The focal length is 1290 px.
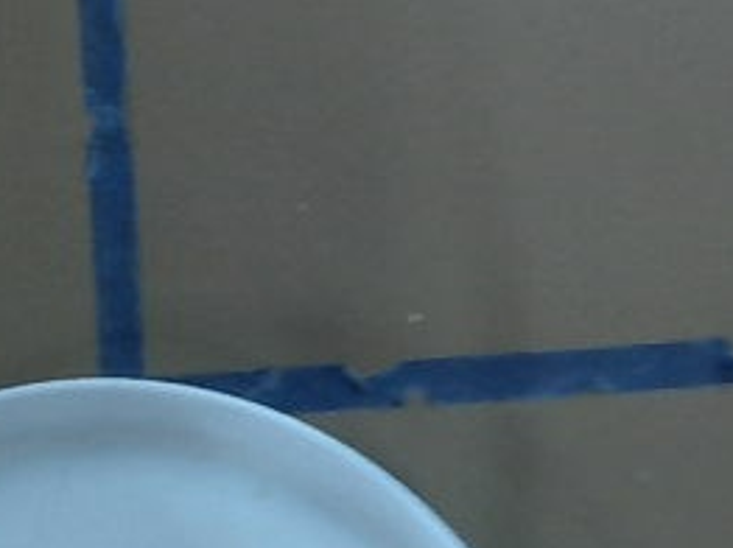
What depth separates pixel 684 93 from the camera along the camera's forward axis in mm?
279

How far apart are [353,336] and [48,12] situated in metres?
0.10

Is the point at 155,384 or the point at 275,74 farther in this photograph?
the point at 275,74

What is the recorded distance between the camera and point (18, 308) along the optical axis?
0.27 metres

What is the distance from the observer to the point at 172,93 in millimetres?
277

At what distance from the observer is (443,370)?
0.27 meters

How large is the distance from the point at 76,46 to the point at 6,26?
1.6 cm

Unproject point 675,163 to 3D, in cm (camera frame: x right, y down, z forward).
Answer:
(6.5, -2.4, 27.8)

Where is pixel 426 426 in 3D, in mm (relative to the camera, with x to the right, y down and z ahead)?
(12, 32, 273)

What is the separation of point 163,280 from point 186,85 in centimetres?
4.3

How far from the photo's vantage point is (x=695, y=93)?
0.28 metres

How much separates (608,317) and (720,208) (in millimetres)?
33

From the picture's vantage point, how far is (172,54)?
278 mm

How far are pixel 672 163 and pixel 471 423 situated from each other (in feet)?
0.23

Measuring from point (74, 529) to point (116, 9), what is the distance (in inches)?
4.38

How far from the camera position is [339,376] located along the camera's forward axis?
0.899 feet

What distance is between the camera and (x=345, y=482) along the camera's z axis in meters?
0.26

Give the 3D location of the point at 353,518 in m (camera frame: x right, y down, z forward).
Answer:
(-0.003, 0.048, 0.259)

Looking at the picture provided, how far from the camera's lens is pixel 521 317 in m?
0.28

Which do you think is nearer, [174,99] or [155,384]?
[155,384]

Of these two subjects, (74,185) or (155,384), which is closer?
(155,384)
